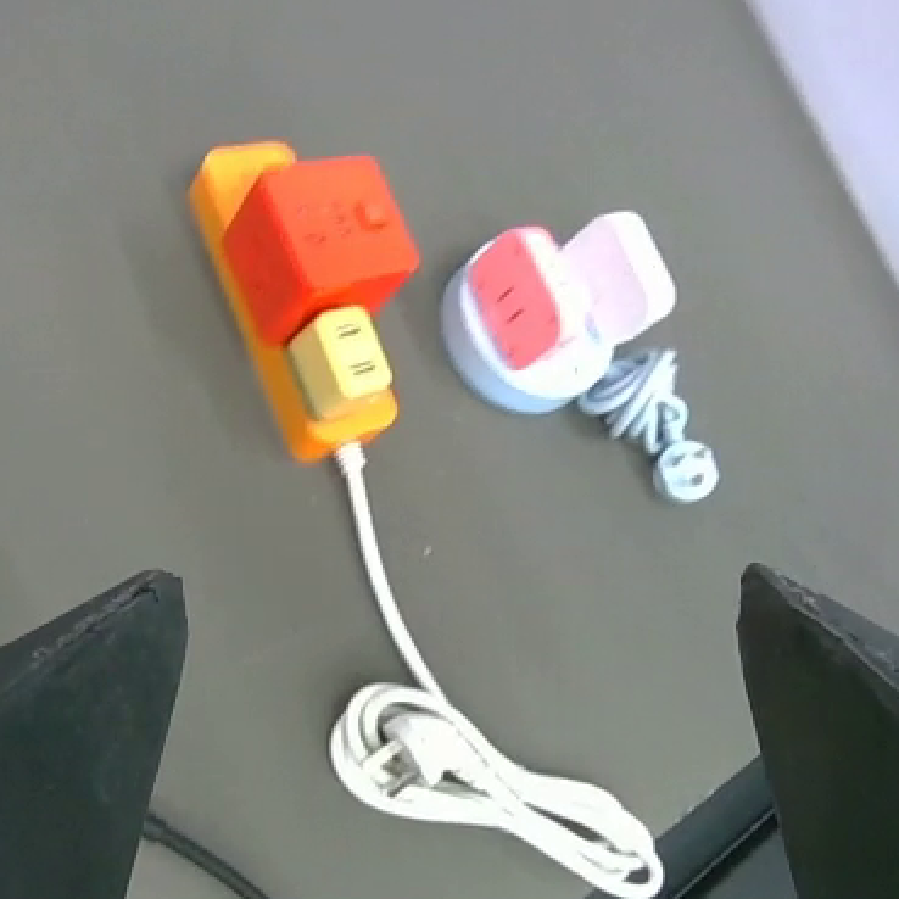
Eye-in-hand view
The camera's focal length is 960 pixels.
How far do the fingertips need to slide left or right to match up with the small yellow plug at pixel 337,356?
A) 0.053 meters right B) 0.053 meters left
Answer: B
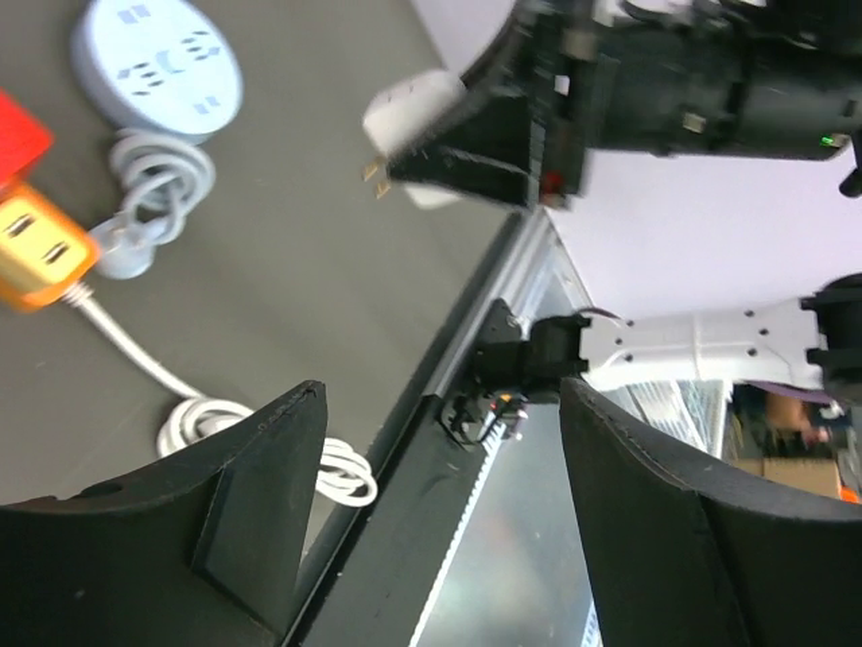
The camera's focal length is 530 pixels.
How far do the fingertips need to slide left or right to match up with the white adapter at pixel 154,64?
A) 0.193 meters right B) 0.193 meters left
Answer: B
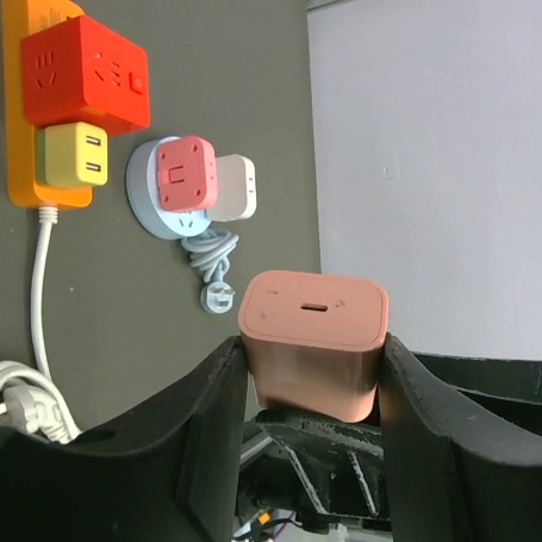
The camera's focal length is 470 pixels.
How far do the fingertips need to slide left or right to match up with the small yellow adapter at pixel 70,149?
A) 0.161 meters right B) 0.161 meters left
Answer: B
